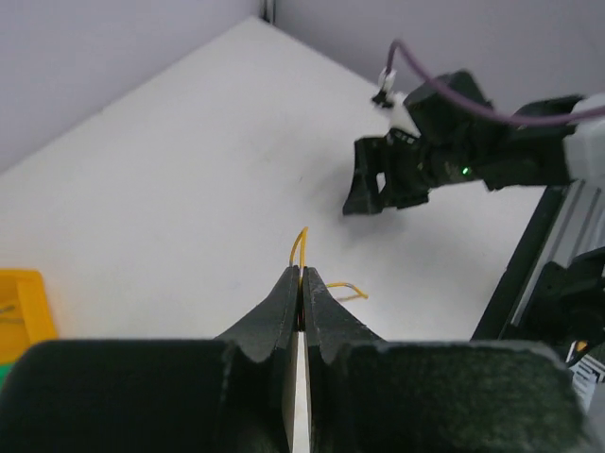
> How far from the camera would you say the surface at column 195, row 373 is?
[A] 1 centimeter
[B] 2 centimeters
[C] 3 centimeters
C
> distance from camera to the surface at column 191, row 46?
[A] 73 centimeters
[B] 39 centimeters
A
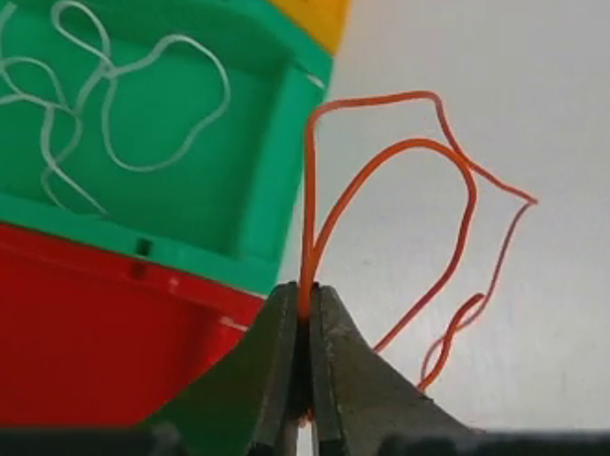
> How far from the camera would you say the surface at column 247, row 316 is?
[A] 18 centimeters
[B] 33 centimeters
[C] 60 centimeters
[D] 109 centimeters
B
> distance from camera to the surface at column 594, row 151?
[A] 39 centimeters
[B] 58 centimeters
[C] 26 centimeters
A
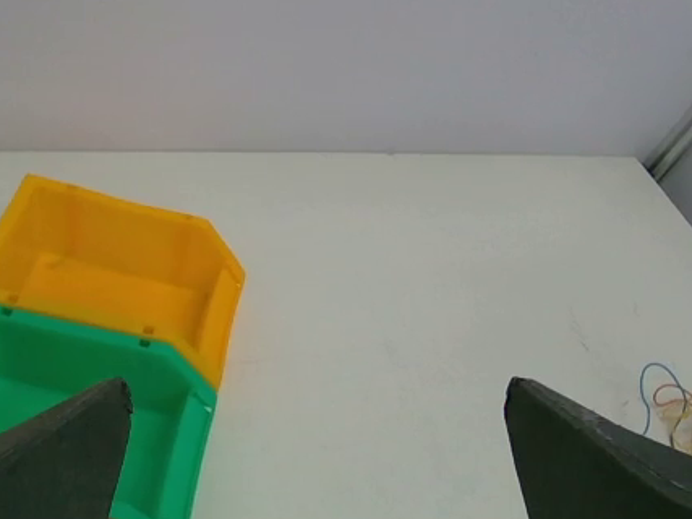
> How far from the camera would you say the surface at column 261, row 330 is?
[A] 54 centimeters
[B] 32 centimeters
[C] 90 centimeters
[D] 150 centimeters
A
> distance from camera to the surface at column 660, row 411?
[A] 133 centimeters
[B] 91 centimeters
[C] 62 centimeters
C
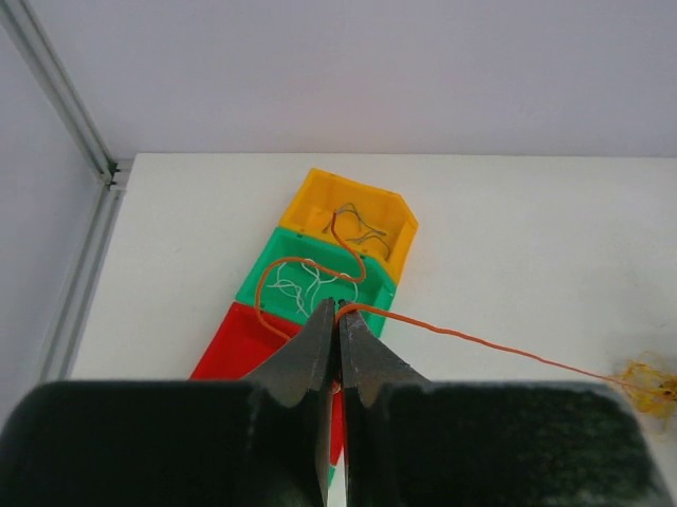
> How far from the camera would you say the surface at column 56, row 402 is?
3 centimeters
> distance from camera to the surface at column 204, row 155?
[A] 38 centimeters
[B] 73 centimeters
B
